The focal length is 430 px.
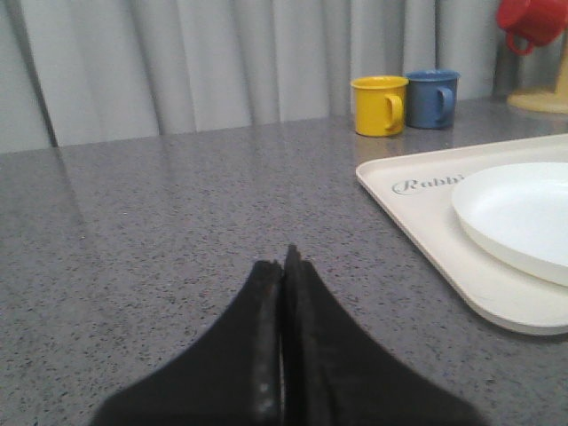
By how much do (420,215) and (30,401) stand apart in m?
0.302

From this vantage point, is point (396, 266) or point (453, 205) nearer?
point (396, 266)

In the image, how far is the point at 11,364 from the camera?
0.824ft

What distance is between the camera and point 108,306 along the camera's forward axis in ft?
0.966

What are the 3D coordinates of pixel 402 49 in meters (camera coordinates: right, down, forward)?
(0.194, -0.237, 0.720)

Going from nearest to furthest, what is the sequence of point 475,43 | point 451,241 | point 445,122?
point 451,241 < point 445,122 < point 475,43

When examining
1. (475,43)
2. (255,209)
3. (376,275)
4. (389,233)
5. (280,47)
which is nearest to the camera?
(376,275)

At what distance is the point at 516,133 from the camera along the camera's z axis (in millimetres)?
566

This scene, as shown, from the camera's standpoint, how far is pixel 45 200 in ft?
1.588

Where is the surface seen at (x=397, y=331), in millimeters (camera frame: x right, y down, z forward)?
(64, 79, 251)

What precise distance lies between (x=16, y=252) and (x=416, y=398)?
0.402 meters

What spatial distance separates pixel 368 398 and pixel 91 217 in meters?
0.420

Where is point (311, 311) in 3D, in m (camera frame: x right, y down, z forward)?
(0.005, 0.024, 0.089)

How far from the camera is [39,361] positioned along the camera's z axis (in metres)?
0.252

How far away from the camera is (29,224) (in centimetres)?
42.6

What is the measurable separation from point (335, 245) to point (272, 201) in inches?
4.21

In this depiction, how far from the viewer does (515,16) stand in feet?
2.039

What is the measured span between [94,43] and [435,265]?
55.0 cm

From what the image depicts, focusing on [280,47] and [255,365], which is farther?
[280,47]

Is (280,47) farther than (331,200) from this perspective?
Yes

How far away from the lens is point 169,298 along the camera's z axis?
0.972 feet

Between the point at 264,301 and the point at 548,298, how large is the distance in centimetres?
23.8

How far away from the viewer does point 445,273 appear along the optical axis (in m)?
0.285
